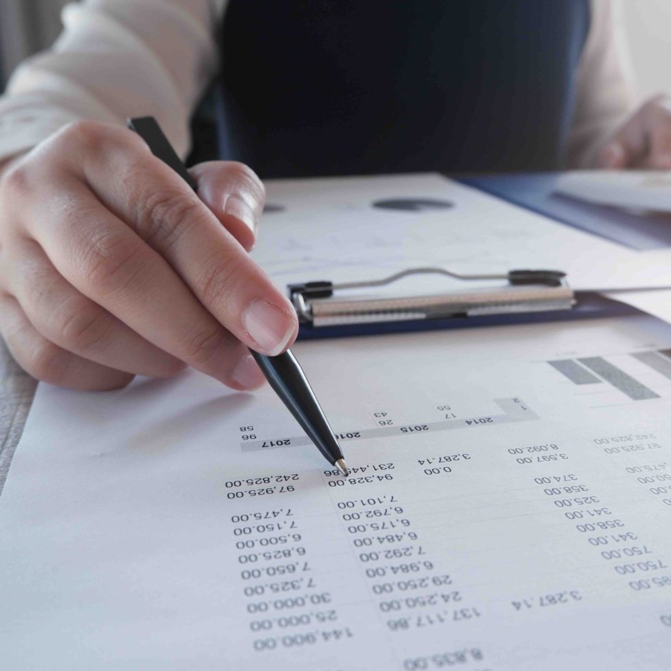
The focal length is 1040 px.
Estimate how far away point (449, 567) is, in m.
0.276
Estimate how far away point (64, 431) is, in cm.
33.5
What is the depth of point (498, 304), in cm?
40.4
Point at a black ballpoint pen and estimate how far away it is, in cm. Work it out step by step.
Location: (270, 365)
Opposite edges: (144, 116), (342, 472)
Span in pixels = √((342 − 144)² + (472 − 116)²) = 407 px
Physical span ≈ 12.8 cm
Depth = focal length × physical span ÷ span in pixels = 1040 × 12.8 ÷ 407 = 32.7 cm
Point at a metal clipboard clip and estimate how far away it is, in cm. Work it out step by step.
Location: (431, 307)
Opposite edges: (294, 305), (573, 292)
Span in pixels = √((573 − 294)² + (305 − 292)²) = 279 px
Physical span ≈ 10.8 cm
Depth = focal length × physical span ÷ span in pixels = 1040 × 10.8 ÷ 279 = 40.3 cm
